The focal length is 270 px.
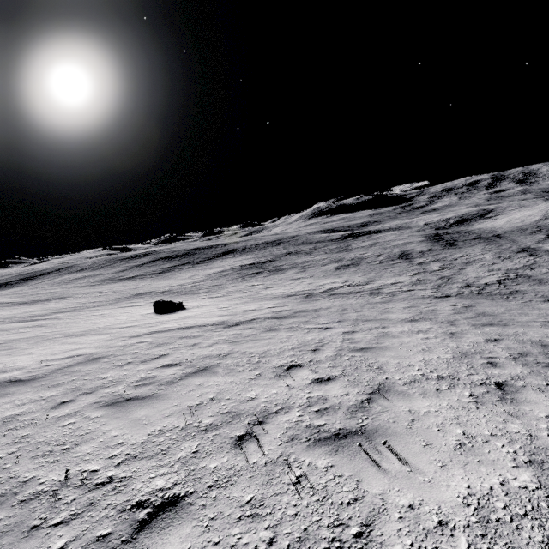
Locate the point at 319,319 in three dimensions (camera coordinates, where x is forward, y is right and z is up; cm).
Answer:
(1232, 202, -202)

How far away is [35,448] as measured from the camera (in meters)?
4.09

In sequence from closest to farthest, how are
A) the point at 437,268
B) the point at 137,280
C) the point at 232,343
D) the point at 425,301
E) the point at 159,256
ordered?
1. the point at 232,343
2. the point at 425,301
3. the point at 437,268
4. the point at 137,280
5. the point at 159,256

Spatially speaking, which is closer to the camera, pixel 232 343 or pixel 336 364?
pixel 336 364

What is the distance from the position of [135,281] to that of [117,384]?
43.4 meters

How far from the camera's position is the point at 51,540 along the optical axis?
261 cm

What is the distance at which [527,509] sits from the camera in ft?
8.48

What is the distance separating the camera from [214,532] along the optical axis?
2566mm

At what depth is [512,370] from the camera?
19.4 feet

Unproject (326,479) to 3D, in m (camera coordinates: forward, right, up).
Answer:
(3.11, 0.59, -2.32)

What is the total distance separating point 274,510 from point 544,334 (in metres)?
10.3

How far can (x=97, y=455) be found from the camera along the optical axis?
12.6 ft

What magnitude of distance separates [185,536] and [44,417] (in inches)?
166

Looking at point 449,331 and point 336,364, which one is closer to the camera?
point 336,364

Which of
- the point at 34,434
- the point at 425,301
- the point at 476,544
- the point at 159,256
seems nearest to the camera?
the point at 476,544

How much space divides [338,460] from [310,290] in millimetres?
19258

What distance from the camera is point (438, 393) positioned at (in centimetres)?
494

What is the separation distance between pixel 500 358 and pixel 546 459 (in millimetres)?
4103

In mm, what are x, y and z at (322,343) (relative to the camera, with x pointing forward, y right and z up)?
(8500, 1501, -2138)

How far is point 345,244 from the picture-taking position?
52.6m

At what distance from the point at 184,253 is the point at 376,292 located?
63.6 metres

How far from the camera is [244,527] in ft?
8.52

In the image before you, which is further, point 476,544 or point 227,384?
point 227,384
